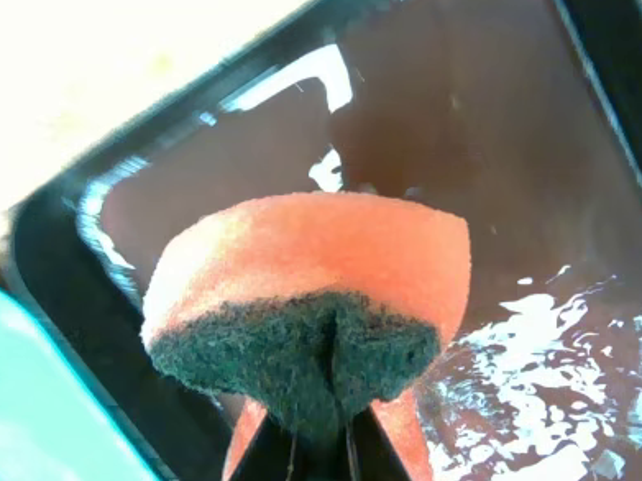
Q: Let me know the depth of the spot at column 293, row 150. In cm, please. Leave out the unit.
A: 17.7
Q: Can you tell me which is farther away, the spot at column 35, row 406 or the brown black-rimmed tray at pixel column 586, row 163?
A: spot at column 35, row 406
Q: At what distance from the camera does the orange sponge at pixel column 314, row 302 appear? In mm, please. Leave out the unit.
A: 79
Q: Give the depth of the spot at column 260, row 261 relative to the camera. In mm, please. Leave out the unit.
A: 84
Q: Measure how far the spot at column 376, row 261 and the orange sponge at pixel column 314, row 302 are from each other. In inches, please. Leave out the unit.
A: 0.5
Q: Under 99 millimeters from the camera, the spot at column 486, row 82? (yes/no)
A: no
